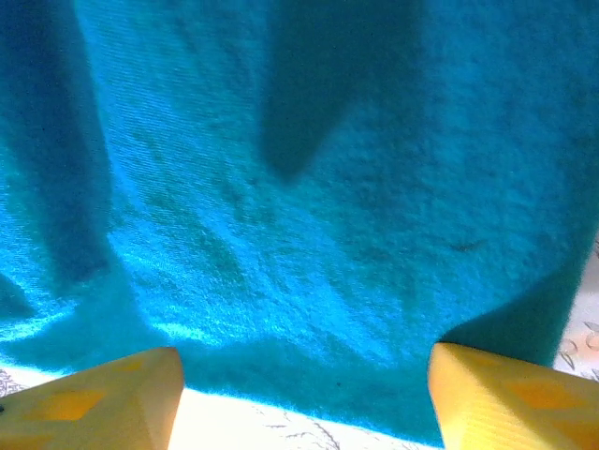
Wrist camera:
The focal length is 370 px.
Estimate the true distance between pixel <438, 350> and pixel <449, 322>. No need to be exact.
18 millimetres
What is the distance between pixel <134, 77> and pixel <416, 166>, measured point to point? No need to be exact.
77 millimetres
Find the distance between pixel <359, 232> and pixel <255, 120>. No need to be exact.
40 millimetres
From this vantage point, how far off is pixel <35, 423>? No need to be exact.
61 millimetres
